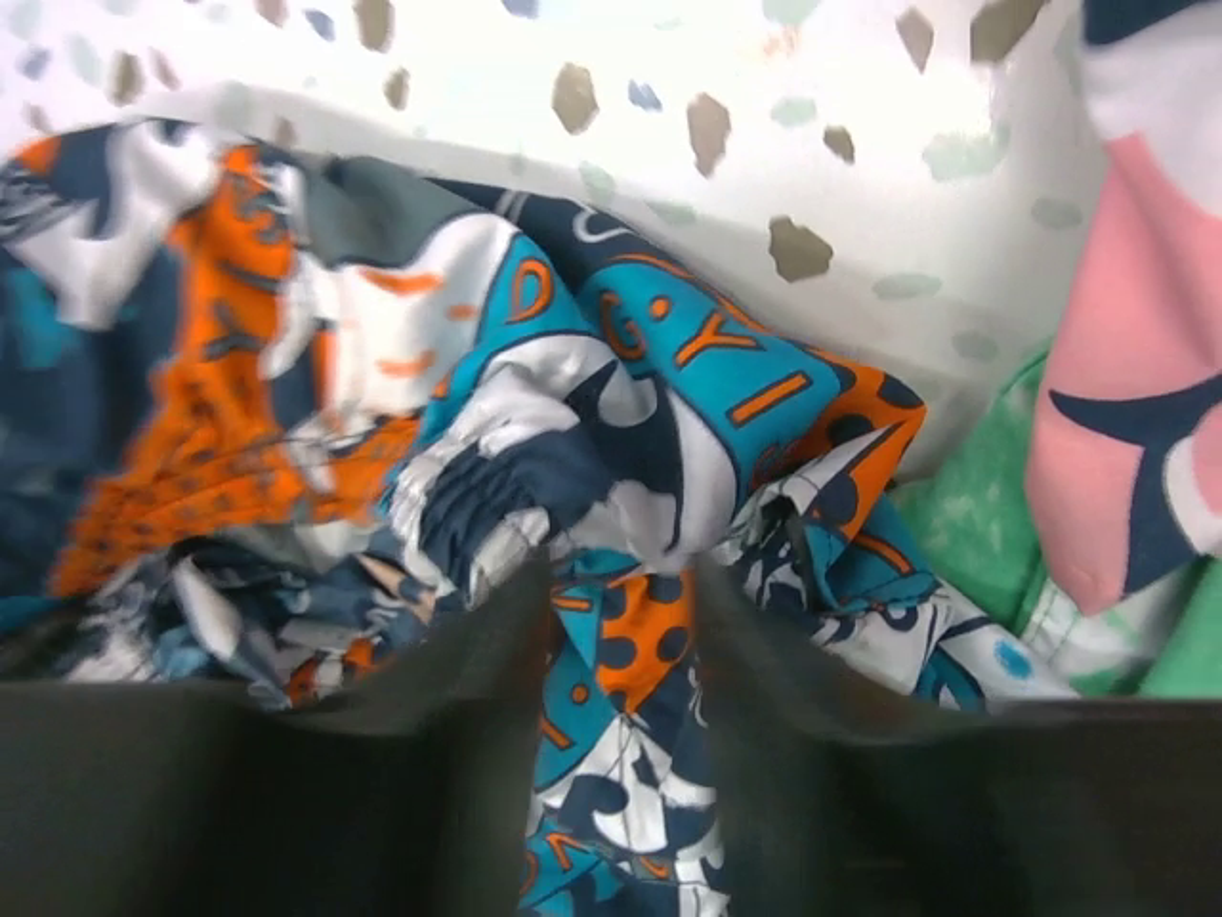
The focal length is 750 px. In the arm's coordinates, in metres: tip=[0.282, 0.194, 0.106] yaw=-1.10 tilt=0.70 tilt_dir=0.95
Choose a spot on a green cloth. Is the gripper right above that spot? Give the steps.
Green cloth: at (974, 535)
Spot straight below the gripper: (647, 534)
Offset right in the picture ≈ 0.069 m
Offset up in the picture ≈ -0.009 m
Picture right, in the arm's axes = (cos(yaw), sin(yaw)) = (cos(-1.10), sin(-1.10)) = (0.454, -0.891)
Picture up, in the arm's axes = (-sin(yaw), cos(yaw)) = (0.891, 0.454)
Move = offset right × picture right + offset up × picture up = 0.069 × (0.454, -0.891) + (-0.009) × (0.891, 0.454) = (0.023, -0.066) m
New position = tip + move = (0.282, 0.194) + (0.023, -0.066) = (0.305, 0.128) m
Distance to move = √(0.023² + (-0.066)²) = 0.070 m
Lined up (within 0.02 m)? 0.070 ≥ 0.02, so no
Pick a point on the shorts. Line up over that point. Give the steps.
Shorts: at (573, 440)
Spot straight below the gripper: (647, 534)
Offset right in the picture ≈ -0.017 m
Offset up in the picture ≈ 0.019 m
Picture right, in the arm's axes = (cos(yaw), sin(yaw)) = (cos(-1.10), sin(-1.10)) = (0.454, -0.891)
Picture up, in the arm's axes = (-sin(yaw), cos(yaw)) = (0.891, 0.454)
Move = offset right × picture right + offset up × picture up = -0.017 × (0.454, -0.891) + 0.019 × (0.891, 0.454) = (0.009, 0.024) m
New position = tip + move = (0.282, 0.194) + (0.009, 0.024) = (0.291, 0.218) m
Distance to move = √(0.009² + 0.024²) = 0.026 m
Lined up before the move (within 0.02 m)? 0.026 ≥ 0.02, so no
